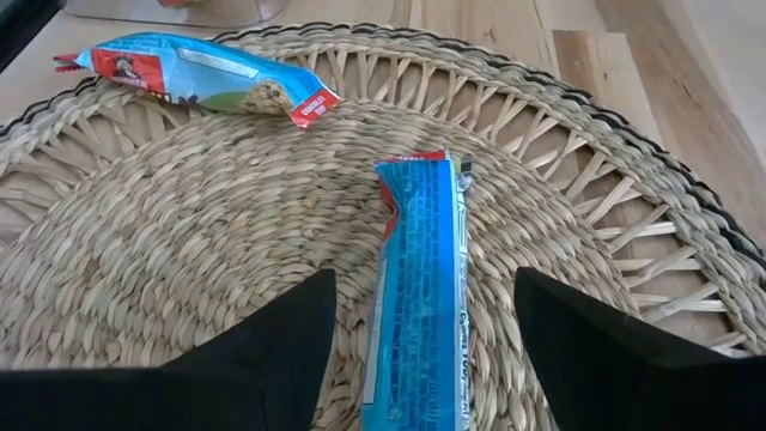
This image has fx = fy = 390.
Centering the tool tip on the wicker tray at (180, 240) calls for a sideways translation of four inches left.
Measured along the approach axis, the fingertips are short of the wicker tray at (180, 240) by two inches.
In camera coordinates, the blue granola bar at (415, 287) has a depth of five inches.
